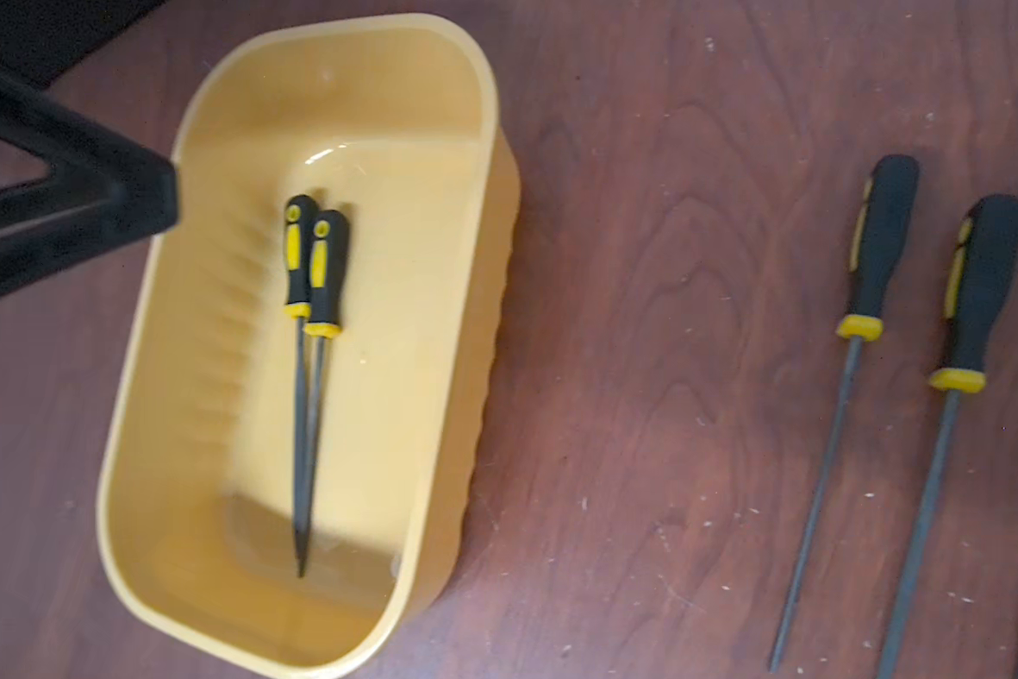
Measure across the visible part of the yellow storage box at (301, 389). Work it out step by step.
Actual span ≈ 24.1 cm
Edges: (251, 668), (369, 18)
Span in the image = √((369 − 251)² + (668 − 18)²) = 661 px
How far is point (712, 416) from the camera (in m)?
0.227
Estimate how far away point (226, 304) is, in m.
0.301
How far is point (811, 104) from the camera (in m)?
0.229
